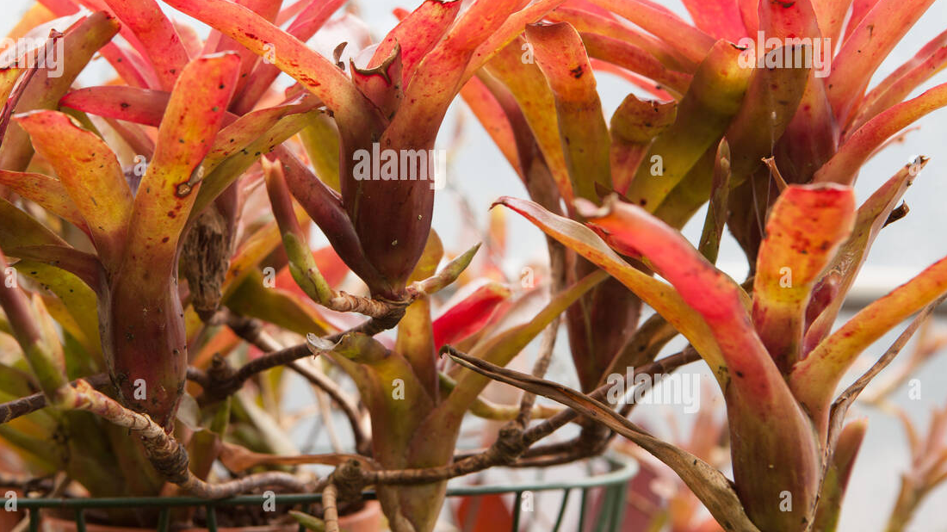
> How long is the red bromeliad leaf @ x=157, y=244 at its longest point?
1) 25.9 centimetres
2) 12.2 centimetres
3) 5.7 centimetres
2
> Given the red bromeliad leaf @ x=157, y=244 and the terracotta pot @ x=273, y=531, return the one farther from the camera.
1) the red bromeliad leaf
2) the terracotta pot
2
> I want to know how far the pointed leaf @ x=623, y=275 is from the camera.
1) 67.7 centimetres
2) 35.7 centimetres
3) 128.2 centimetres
2
